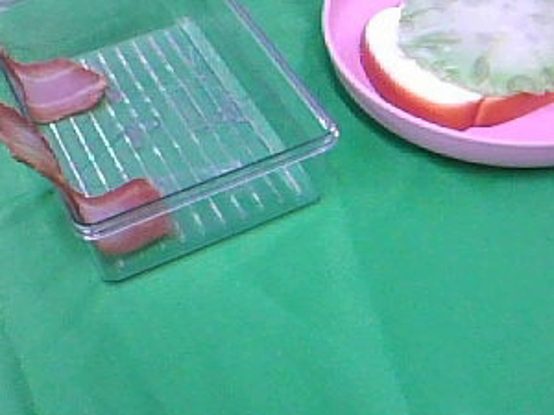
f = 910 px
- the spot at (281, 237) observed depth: 46cm
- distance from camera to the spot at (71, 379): 41cm
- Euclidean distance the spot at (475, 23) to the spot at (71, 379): 30cm
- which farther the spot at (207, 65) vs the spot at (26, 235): The spot at (207, 65)
